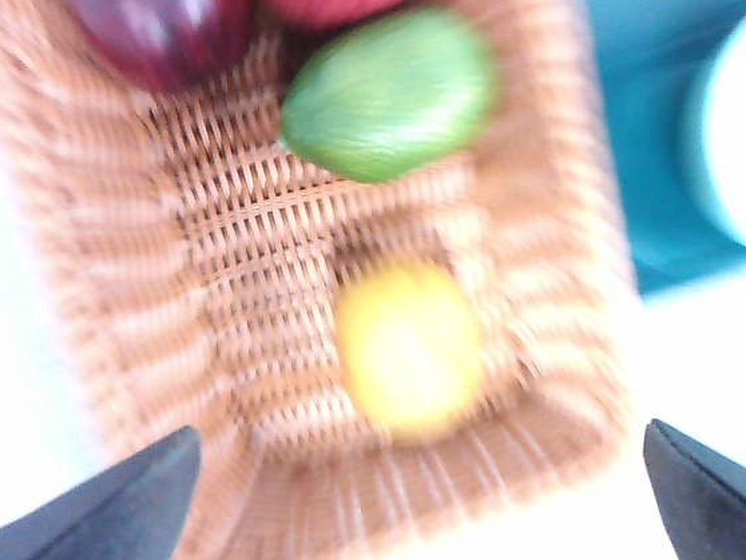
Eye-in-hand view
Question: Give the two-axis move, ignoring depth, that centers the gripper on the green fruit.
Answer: 1.5 centimetres to the left and 6.2 centimetres up

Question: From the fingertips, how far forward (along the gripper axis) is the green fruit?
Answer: 12.9 centimetres

